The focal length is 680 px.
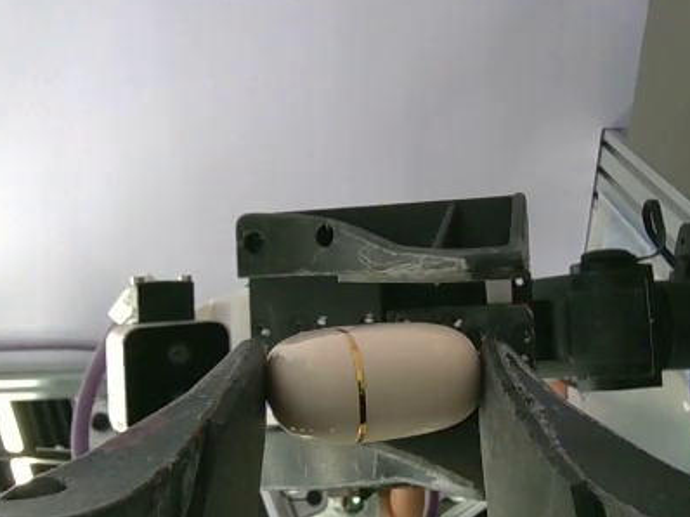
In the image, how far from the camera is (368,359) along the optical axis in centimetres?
13.4

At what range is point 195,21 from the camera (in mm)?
653

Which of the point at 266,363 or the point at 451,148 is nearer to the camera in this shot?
the point at 266,363

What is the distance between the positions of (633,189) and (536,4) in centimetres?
20.2

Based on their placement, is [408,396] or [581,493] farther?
[408,396]

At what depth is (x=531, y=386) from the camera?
111mm

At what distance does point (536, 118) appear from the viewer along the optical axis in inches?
27.39

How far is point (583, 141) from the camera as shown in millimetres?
707

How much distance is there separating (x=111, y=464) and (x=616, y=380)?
392 mm

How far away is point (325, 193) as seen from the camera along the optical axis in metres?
0.735

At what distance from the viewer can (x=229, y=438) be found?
100 millimetres

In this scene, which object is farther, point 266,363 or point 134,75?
point 134,75

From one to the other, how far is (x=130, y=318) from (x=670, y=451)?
49.8cm

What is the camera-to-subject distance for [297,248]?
0.746ft

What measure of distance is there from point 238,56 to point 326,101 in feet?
0.313

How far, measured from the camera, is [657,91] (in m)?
0.581

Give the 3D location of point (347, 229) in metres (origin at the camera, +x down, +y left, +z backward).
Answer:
(-0.009, -0.001, -0.208)

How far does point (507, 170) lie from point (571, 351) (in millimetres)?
344

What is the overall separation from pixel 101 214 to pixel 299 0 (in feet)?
1.014

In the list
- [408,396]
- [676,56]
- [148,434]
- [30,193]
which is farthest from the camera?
[30,193]

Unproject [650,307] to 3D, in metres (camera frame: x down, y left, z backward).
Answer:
(0.031, -0.194, -0.415)

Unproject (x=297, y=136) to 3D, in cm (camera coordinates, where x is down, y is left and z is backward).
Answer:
(-12.6, 4.8, -70.5)

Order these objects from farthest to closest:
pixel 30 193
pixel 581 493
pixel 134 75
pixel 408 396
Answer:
pixel 30 193
pixel 134 75
pixel 408 396
pixel 581 493
